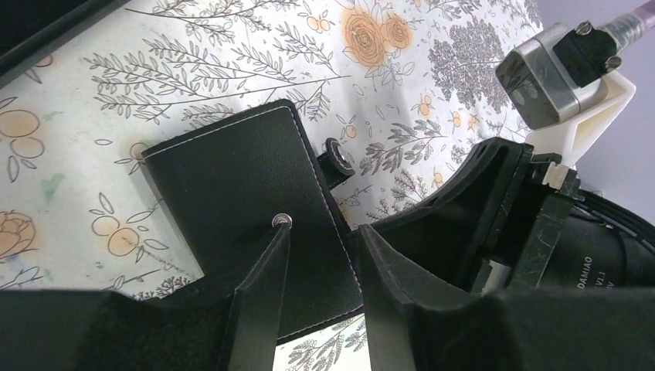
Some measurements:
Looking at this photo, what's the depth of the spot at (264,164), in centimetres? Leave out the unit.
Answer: 15
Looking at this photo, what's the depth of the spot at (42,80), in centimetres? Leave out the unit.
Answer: 14
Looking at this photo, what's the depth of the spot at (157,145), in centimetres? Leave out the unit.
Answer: 15
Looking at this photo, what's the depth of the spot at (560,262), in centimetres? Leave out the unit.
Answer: 14
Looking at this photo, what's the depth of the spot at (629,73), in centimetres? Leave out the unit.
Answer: 45
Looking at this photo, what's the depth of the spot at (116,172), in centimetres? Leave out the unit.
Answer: 15
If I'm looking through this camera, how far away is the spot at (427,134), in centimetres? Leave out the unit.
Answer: 28
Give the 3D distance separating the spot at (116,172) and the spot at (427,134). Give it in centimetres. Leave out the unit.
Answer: 23
